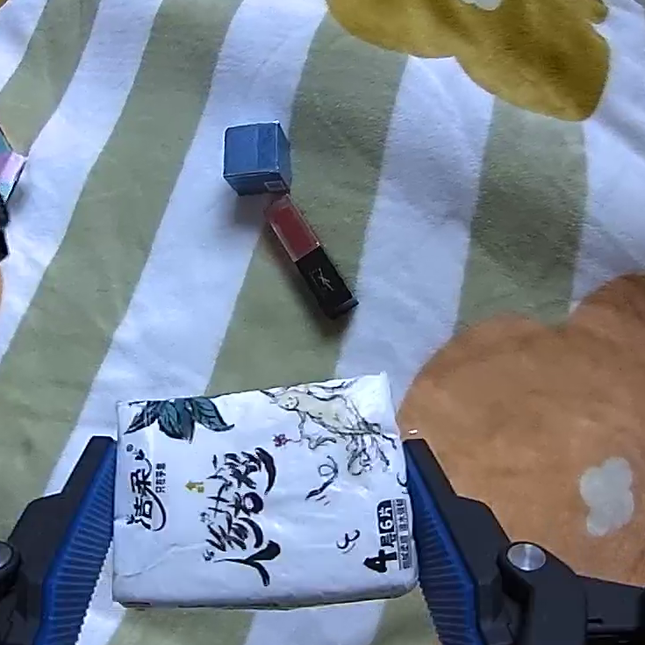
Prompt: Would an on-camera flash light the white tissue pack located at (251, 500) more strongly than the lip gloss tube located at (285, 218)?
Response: yes

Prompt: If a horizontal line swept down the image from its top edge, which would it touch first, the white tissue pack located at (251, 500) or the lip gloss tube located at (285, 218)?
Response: the lip gloss tube

